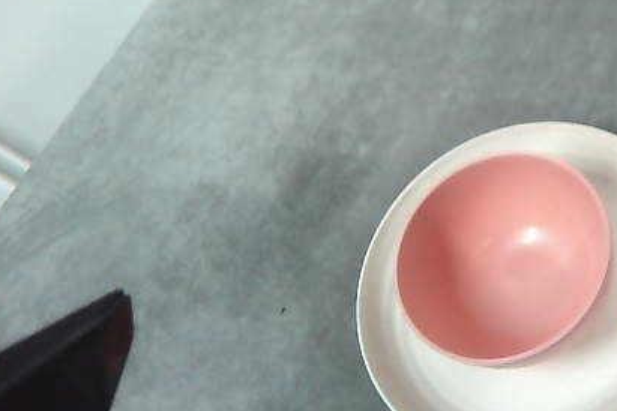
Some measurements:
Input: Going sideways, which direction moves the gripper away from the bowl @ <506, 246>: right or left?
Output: left
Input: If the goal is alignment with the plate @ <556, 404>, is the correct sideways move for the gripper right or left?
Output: right
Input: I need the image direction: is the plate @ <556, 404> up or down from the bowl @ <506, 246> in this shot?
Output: down
